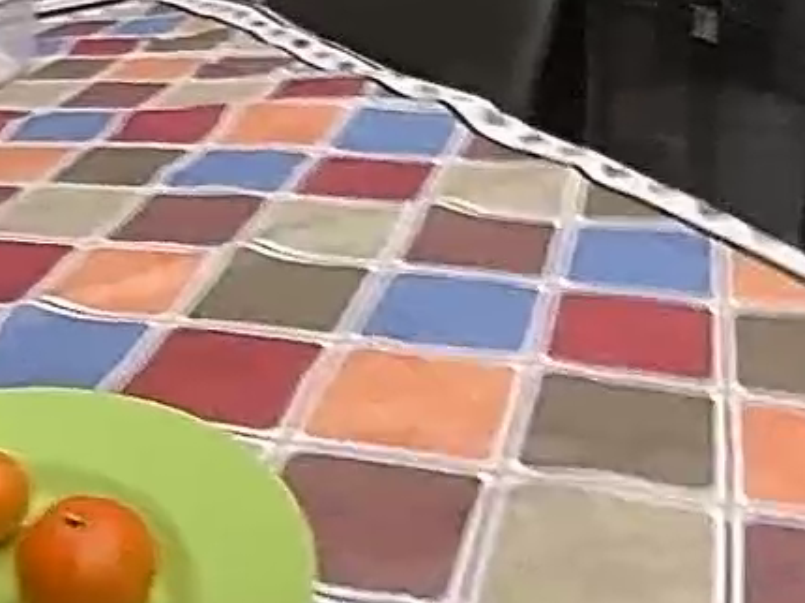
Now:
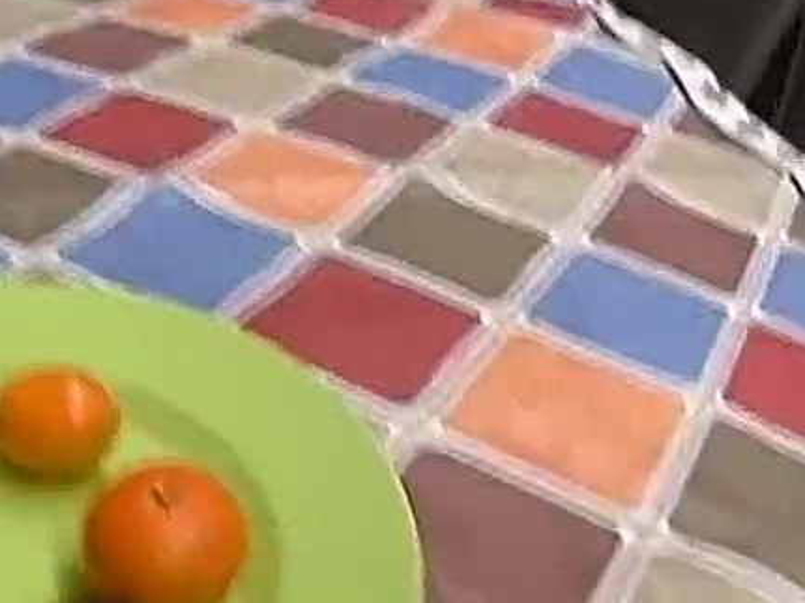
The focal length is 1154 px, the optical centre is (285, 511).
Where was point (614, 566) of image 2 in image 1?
[480, 503]
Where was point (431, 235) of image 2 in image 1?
[265, 292]
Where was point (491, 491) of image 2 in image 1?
[360, 471]
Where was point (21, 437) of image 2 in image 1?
out of view
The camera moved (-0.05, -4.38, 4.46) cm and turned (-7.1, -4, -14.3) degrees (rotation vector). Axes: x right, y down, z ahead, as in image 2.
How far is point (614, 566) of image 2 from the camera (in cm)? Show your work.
Match in image 1: (480, 503)
Lens distortion: too large to triangulate
Depth ≈ 31.3 cm
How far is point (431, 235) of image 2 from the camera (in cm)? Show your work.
Match in image 1: (265, 292)
Lens distortion: too large to triangulate
Depth ≈ 43.6 cm
